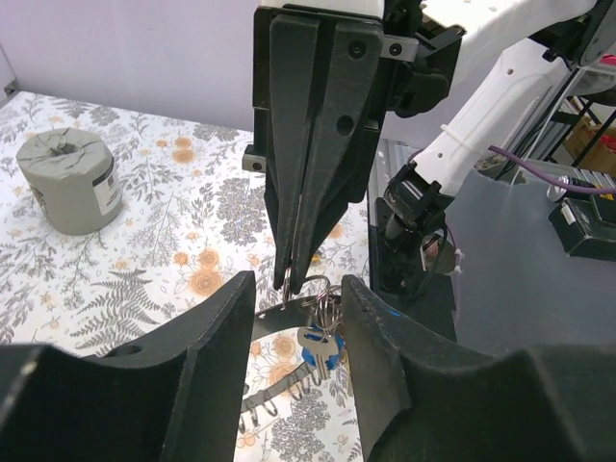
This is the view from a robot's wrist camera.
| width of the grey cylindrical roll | 10.9 cm |
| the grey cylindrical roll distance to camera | 48.1 cm |
